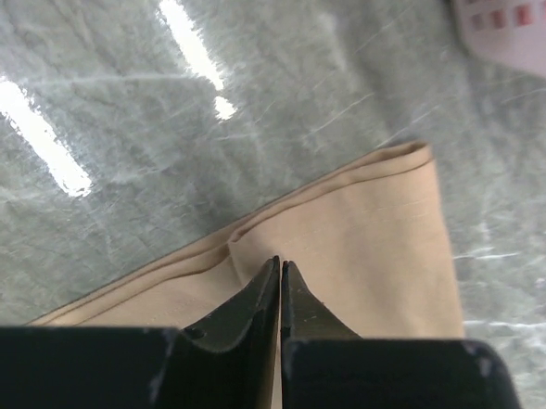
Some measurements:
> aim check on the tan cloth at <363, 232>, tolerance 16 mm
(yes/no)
no
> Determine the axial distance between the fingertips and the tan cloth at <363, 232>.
about 3 cm
